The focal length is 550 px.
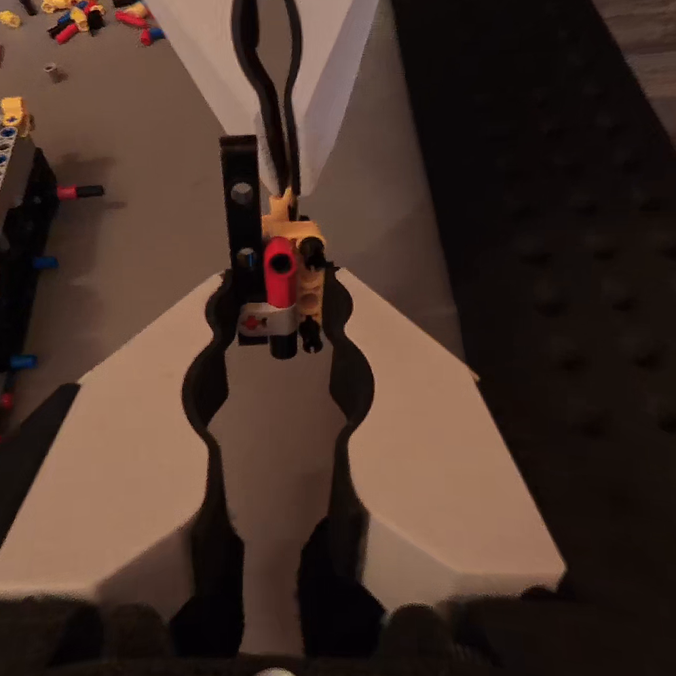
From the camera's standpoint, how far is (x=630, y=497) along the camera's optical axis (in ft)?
0.535

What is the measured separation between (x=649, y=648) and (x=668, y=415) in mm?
132

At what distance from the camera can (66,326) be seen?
0.692 feet

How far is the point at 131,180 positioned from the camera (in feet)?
0.825

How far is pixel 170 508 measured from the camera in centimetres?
7.1

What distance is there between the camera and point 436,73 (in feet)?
0.870

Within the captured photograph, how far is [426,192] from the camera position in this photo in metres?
0.249

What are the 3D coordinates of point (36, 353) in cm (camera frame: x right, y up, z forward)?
(-11.9, -0.6, 20.5)

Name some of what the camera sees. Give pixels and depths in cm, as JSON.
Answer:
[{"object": "tabletop", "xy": [128, 123], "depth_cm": 27.1}, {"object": "small sub-assembly", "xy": [280, 286], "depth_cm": 12.8}]

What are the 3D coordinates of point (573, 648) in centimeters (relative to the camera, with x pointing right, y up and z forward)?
(2.4, -3.3, 6.1)

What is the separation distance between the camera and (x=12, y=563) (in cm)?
6.2

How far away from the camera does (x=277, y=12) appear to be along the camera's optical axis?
31.8 centimetres
